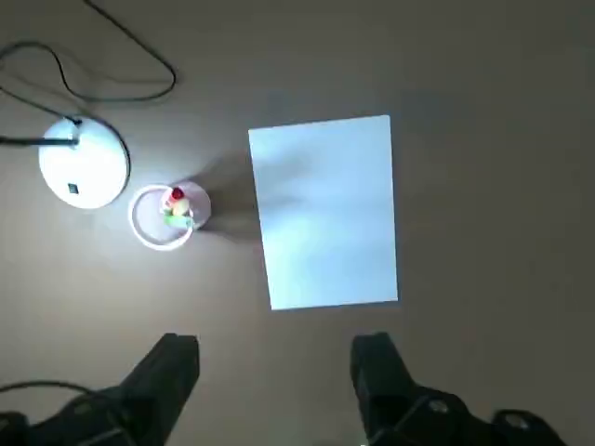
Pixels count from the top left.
[INFO] point (417, 255) depth (m): 0.578
[INFO] point (48, 87) range from camera (m): 0.538
[INFO] point (276, 200) range from camera (m): 0.564
[INFO] nearer of point (104, 351) and point (387, 66): point (387, 66)
[INFO] est. distance point (538, 256) to point (48, 87) (m): 0.805
[INFO] depth of point (448, 89) (m): 0.519
[INFO] point (538, 256) depth (from camera) (m): 0.572
